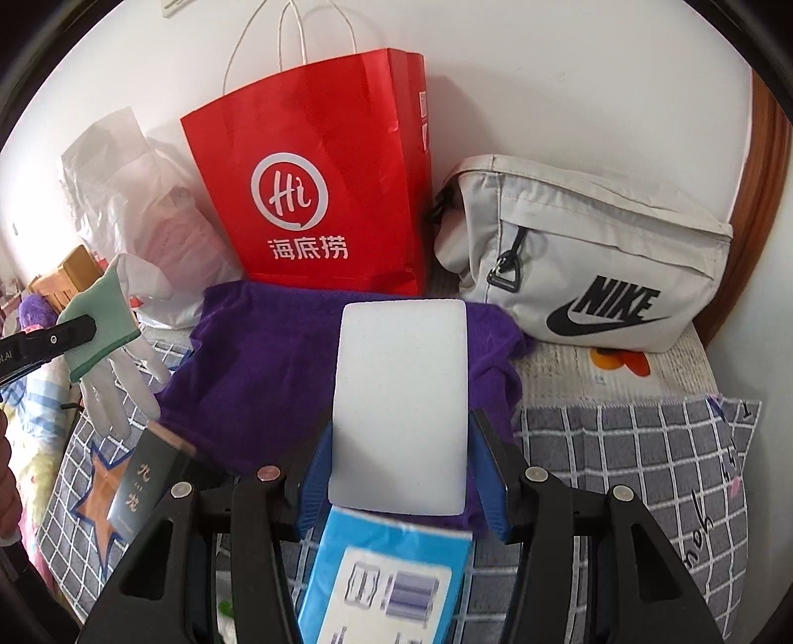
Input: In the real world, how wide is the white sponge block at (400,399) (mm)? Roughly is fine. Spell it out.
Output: Fifty millimetres.
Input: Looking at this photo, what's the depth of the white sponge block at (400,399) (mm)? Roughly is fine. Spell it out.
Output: One hundred seven millimetres.
